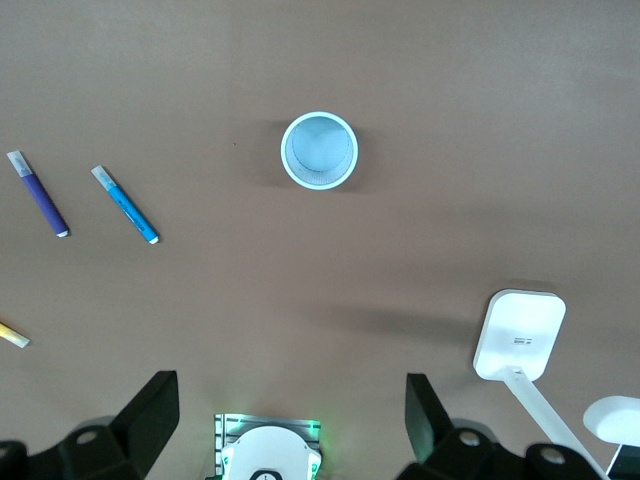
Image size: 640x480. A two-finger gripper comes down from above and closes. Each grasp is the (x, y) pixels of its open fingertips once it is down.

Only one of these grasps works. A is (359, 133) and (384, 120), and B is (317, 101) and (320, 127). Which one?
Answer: B

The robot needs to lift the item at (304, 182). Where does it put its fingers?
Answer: [[271, 147], [301, 148]]

